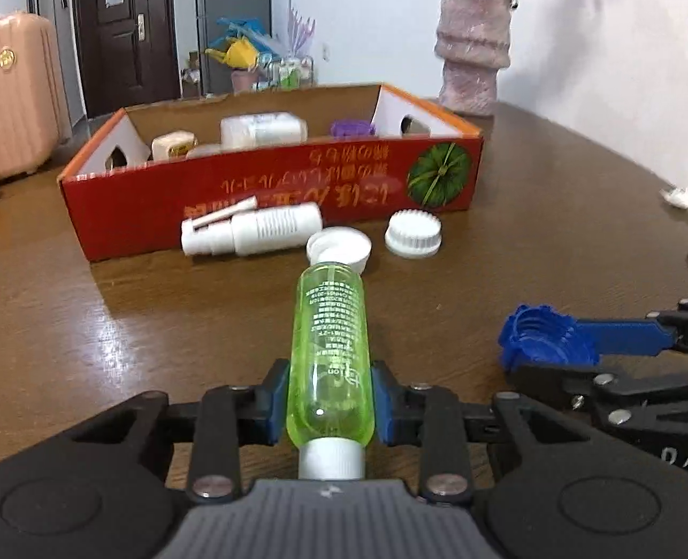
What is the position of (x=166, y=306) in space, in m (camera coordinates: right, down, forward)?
(-0.109, 0.017, 0.229)

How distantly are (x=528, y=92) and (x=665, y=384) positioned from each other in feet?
2.685

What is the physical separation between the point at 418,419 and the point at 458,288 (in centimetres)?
16.5

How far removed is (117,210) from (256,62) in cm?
222.4

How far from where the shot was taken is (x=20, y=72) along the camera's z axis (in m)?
0.333

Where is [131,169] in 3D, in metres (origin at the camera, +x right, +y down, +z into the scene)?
(-0.139, -0.072, 0.229)

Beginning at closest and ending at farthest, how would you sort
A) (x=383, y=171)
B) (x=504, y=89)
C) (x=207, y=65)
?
(x=383, y=171) → (x=504, y=89) → (x=207, y=65)

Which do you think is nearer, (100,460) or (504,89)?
(100,460)

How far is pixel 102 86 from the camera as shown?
3550 millimetres

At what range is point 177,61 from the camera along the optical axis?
378.2cm

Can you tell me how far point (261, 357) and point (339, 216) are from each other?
0.140 metres

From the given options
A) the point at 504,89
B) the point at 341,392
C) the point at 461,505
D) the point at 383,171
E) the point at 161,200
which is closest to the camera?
the point at 461,505

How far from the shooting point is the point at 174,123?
0.413 m

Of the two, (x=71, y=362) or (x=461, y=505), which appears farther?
(x=71, y=362)

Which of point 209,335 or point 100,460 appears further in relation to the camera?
point 209,335

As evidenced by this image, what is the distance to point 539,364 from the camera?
0.499 ft

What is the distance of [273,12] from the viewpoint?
2428 mm

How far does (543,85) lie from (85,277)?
0.841 metres

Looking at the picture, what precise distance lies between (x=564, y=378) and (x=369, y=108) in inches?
16.81

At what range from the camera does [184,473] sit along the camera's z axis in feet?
0.464

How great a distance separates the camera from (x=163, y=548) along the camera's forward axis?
43 millimetres

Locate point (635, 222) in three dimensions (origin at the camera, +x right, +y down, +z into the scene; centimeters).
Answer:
(31.8, -6.0, 34.6)

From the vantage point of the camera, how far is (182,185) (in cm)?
24.8
